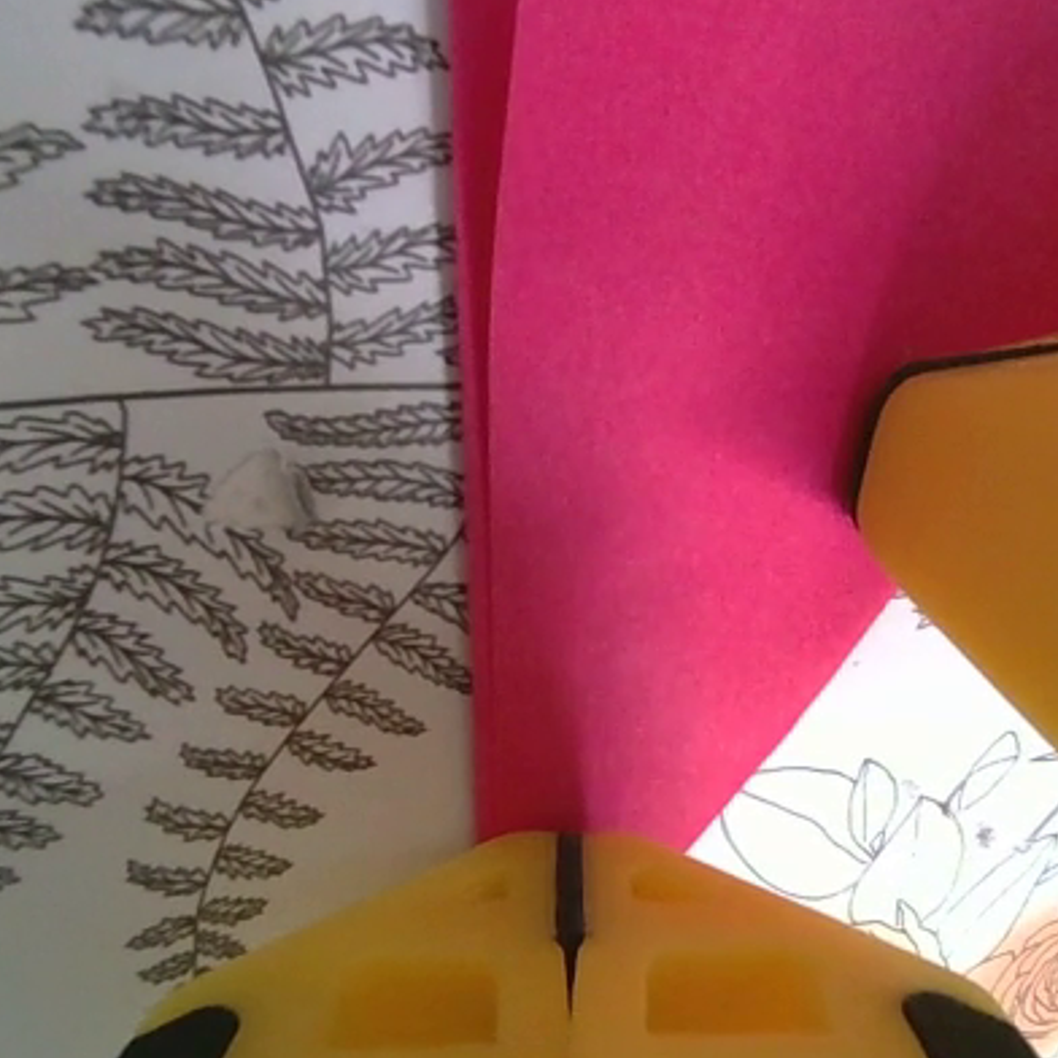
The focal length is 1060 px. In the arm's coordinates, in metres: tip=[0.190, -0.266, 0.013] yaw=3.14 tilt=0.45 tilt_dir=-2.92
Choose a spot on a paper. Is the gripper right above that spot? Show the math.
Paper: pixel (813, 174)
Spot straight below the gripper: (561, 872)
Offset right in the image ≈ 0.021 m
Offset up in the image ≈ 0.060 m
Image right, in the arm's axes = (cos(yaw), sin(yaw)) = (cos(3.14), sin(3.14)) = (-1.000, 0.002)
Image up, in the arm's axes = (-sin(yaw), cos(yaw)) = (-0.002, -1.000)
Move = offset right × image right + offset up × image up = 0.021 × (-1.000, 0.002) + 0.060 × (-0.002, -1.000) = (-0.021, -0.060) m
New position = tip + move = (0.190, -0.266) + (-0.021, -0.060) = (0.169, -0.326) m
Distance to move = √((-0.021)² + (-0.060)²) = 0.064 m
Lined up (within 0.02 m)? 0.064 ≥ 0.02, so no
